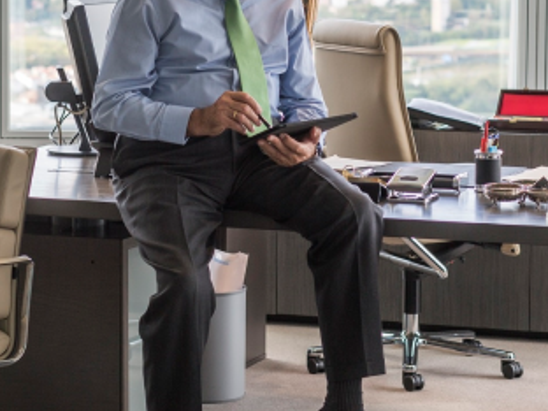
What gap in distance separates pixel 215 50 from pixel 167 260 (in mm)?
604

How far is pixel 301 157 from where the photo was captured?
3.36 meters

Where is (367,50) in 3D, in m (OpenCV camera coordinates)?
(0.32, -0.53, 4.79)

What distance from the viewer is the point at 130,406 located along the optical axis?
12.7 ft

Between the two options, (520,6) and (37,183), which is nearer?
(37,183)

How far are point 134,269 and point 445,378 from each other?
1.37 metres

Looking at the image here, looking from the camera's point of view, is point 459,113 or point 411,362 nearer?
point 411,362

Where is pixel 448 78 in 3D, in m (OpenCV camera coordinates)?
(0.78, -0.57, 6.35)

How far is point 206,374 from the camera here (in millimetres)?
4385

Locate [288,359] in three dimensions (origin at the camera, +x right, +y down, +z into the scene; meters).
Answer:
(0.05, 0.54, 5.04)

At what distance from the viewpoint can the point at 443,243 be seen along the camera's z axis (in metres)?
4.74

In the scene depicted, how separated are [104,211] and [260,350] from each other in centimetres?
157

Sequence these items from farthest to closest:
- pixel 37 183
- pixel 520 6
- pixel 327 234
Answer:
pixel 520 6
pixel 37 183
pixel 327 234

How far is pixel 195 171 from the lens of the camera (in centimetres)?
337

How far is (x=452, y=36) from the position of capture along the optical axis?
632 centimetres

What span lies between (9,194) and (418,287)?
1.80 meters

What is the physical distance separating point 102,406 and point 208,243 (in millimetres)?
720

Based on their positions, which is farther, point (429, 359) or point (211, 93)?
point (429, 359)

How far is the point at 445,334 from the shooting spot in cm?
503

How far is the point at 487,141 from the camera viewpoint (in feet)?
12.5

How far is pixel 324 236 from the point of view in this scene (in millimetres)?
3279

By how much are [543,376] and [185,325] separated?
2.01 metres

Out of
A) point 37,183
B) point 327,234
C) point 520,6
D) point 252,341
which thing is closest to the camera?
point 327,234
